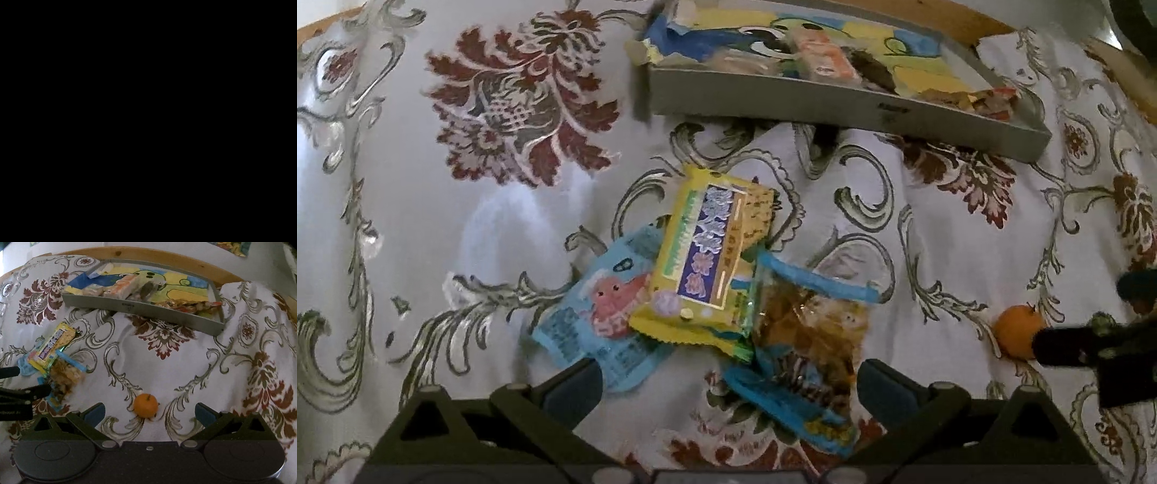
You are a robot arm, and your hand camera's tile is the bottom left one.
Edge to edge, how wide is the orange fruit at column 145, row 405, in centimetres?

3.9

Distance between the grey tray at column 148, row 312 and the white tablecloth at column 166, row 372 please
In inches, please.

4.6

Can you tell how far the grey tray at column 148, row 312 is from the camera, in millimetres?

241

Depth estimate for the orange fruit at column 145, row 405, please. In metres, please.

0.191

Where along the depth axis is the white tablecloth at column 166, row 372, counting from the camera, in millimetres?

229

